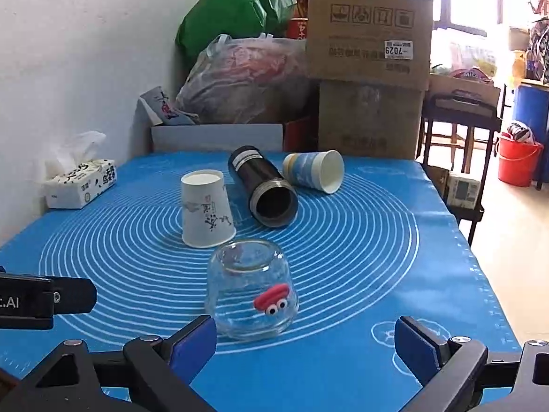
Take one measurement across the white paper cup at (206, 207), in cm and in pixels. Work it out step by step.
True size ≈ 5.7 cm
Edge pixels: (182, 213), (229, 203)
Apparent size = √((229 − 182)² + (213 − 203)²) = 48 px
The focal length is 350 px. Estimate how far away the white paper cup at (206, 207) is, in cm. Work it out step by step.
Depth = focal length × true size ÷ apparent size = 350 × 5.7 ÷ 48 = 41.6 cm
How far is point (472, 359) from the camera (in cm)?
8.1
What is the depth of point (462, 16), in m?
2.517
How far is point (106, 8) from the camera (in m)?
0.547
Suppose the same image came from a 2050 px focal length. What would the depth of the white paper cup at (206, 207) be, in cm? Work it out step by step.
Depth = focal length × true size ÷ apparent size = 2050 × 5.7 ÷ 48 = 243.4 cm
